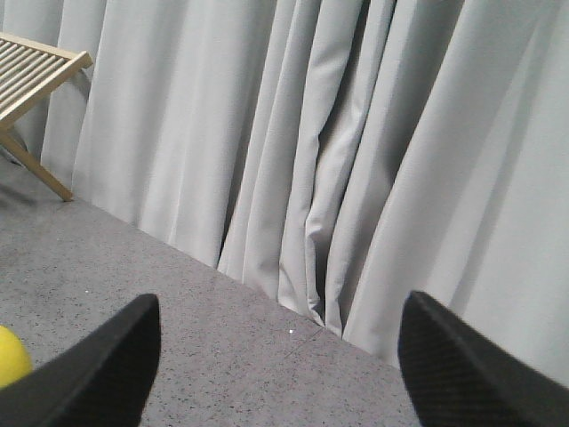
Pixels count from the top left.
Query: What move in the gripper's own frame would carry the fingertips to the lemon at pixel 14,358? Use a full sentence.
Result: Measured from the fingertips in the gripper frame, the lemon at pixel 14,358 lies 19.5cm to the left, 14.4cm down and 16.1cm forward.
